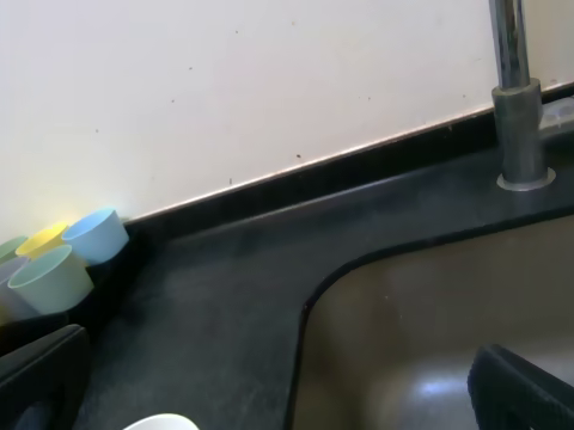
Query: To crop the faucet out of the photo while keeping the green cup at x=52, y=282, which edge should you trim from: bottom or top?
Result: Top
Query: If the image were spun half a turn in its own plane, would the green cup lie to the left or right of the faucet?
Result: Right
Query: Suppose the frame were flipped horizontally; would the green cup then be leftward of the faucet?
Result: No
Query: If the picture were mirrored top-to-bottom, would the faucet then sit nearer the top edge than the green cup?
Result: No
